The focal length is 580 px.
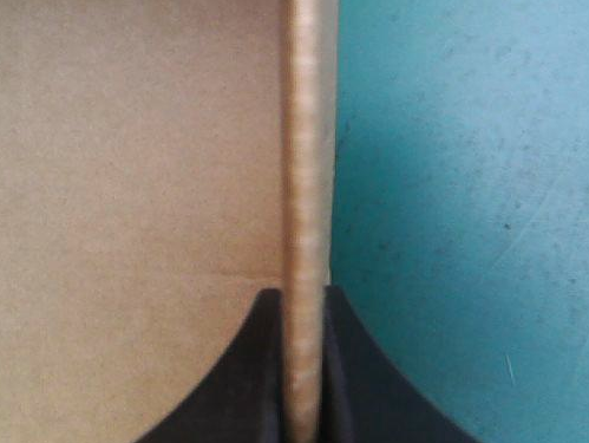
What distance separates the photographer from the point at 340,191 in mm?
265

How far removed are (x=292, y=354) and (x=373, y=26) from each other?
0.207 meters

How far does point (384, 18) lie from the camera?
0.263m

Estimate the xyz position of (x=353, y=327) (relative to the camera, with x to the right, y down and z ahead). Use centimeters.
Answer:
(1.0, 1.8, 10.2)

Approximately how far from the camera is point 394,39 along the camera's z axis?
0.855 ft

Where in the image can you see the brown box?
[95, 193]

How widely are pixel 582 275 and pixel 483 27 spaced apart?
111 mm

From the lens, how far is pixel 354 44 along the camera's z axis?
0.874 feet

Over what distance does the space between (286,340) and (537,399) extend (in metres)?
0.176

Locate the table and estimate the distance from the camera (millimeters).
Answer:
[506,182], 243 millimeters

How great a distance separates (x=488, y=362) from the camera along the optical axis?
24.2 centimetres

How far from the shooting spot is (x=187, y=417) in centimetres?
7.6

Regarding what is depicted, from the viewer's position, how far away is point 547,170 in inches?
9.38

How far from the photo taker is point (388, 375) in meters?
0.088

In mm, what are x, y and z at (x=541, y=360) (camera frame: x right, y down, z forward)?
(97, 54, 236)

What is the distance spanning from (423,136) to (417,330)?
83 mm
